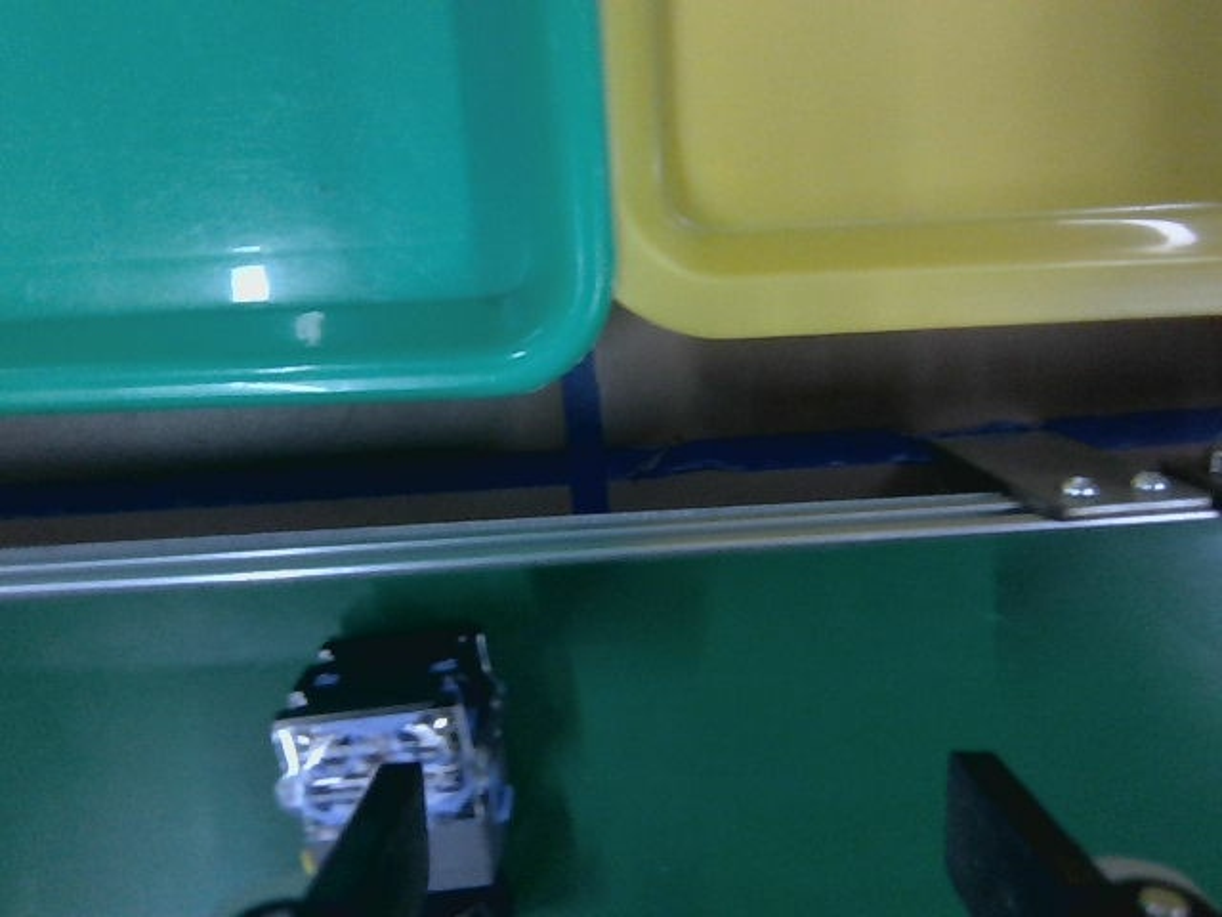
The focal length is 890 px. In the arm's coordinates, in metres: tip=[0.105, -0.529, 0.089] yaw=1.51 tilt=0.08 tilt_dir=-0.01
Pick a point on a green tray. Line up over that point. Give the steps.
Green tray: pixel (277, 199)
Going straight down, the gripper lands at: (670, 711)
Offset right in the image ≈ -0.093 m
Offset up in the image ≈ 0.110 m
Image right, in the arm's axes = (cos(yaw), sin(yaw)) = (cos(1.51), sin(1.51)) = (0.061, 0.998)
Image up, in the arm's axes = (-sin(yaw), cos(yaw)) = (-0.998, 0.061)
Move = offset right · image right + offset up · image up = -0.093 · (0.061, 0.998) + 0.110 · (-0.998, 0.061) = (-0.115, -0.086) m
New position = tip + move = (0.105, -0.529) + (-0.115, -0.086) = (-0.010, -0.615) m
Length of the move = √((-0.115)² + (-0.086)²) = 0.144 m
Lined up to begin with (within 0.02 m)? 0.144 ≥ 0.02, so no
